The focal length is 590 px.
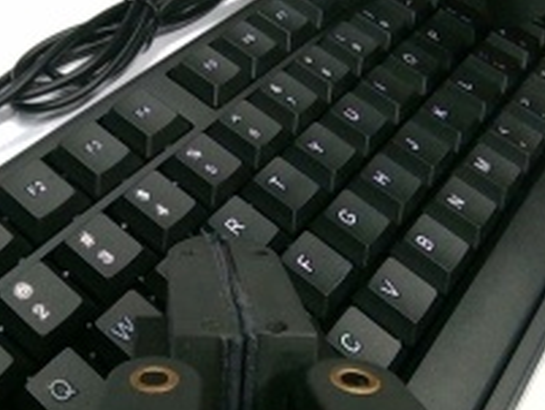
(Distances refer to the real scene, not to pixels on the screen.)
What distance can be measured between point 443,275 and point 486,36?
11.4cm

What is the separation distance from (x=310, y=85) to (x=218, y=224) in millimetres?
63

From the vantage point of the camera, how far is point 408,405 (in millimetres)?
67

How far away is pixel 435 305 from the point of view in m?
0.150

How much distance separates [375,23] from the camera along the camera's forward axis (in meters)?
0.211

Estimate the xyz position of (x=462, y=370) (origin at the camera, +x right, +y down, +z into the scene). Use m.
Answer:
(0.042, 0.038, 0.140)

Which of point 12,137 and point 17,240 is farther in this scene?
point 12,137

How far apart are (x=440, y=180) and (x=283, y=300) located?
0.343 feet

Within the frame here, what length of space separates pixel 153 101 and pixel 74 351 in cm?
7.5

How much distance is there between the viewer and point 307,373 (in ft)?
0.238

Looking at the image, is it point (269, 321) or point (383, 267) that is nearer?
point (269, 321)

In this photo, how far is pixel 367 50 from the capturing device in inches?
7.92

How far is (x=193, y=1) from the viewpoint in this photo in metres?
0.219

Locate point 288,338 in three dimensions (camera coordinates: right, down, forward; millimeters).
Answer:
(2, 18, 79)

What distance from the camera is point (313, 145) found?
0.168 metres

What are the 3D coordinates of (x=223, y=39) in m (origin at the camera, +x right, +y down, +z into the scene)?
(-0.016, -0.051, 0.185)

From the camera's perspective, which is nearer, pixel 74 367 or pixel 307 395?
pixel 307 395

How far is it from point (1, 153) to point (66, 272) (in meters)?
0.057

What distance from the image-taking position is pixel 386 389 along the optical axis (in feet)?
0.230

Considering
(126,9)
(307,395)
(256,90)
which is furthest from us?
(126,9)

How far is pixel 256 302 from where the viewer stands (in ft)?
0.285

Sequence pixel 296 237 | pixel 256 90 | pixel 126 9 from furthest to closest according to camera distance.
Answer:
pixel 126 9 > pixel 256 90 > pixel 296 237
